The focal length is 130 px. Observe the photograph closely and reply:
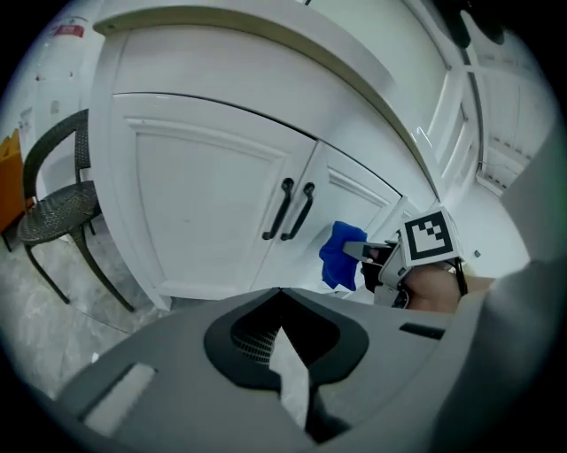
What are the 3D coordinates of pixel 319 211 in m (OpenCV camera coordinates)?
(0.071, -0.026, 0.255)

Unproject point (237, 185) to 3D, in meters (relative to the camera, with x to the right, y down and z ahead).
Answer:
(-0.067, -0.057, 0.187)

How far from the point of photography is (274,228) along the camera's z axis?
0.735 ft

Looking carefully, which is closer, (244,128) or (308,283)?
(244,128)

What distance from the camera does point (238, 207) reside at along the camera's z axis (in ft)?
0.690

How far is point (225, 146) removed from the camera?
14.9 centimetres

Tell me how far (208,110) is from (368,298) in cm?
118.8

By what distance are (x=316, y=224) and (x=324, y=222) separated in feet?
0.061

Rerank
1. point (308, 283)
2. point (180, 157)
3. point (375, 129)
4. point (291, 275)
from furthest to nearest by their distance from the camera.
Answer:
point (308, 283)
point (291, 275)
point (375, 129)
point (180, 157)

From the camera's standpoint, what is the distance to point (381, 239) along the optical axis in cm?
38.6

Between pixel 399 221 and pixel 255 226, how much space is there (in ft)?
1.423

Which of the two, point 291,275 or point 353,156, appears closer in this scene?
point 353,156

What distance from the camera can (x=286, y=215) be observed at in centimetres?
24.0

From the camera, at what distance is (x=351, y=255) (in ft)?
0.740

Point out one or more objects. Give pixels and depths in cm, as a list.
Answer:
- cloth (341, 256): 25.4 cm
- handles (281, 212): 20.7 cm

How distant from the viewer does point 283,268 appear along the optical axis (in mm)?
348

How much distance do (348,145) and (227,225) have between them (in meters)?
0.243

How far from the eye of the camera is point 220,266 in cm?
28.9
